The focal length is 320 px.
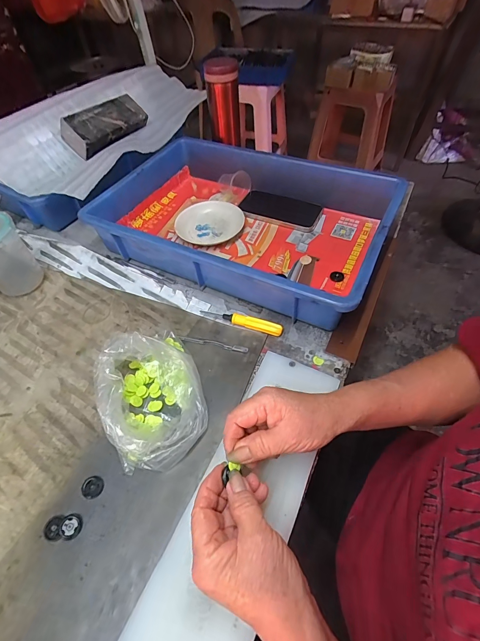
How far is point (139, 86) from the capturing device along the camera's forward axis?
0.690 m

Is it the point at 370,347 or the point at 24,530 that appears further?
the point at 370,347

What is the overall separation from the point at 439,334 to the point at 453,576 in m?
1.052

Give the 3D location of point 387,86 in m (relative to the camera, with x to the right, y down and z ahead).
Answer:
(0.587, -0.931, 1.265)

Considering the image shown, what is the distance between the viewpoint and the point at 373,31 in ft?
3.733

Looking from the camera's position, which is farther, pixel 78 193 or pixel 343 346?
pixel 78 193

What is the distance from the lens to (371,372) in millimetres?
1040

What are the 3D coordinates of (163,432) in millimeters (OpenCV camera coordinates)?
(-78, 115, 327)

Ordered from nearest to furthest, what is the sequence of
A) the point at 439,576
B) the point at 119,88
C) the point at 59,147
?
the point at 439,576
the point at 59,147
the point at 119,88

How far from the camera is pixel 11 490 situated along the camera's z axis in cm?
32.1

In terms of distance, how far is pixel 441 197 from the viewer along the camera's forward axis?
1.423m

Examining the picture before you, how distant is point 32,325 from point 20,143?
323mm

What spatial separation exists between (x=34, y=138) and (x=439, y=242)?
56.82 inches

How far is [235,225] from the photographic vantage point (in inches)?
21.24

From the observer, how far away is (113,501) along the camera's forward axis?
0.311m

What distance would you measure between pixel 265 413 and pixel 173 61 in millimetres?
2327

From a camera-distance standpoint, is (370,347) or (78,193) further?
(370,347)

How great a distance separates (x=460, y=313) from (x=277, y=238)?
918 mm

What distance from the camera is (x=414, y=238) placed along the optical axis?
53.01 inches

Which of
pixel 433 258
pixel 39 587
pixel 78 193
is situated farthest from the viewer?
pixel 433 258

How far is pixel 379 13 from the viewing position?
1.169 m

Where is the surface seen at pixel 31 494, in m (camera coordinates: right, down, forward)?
(-0.210, 0.175, 0.319)

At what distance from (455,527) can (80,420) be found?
36.4 cm
